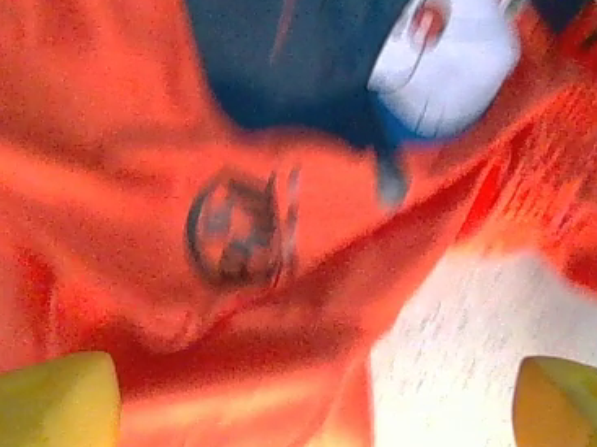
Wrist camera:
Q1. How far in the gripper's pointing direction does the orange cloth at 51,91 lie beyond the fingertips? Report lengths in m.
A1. 0.11 m more.

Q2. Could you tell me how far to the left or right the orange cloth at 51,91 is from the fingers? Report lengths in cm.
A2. That's 8 cm left.

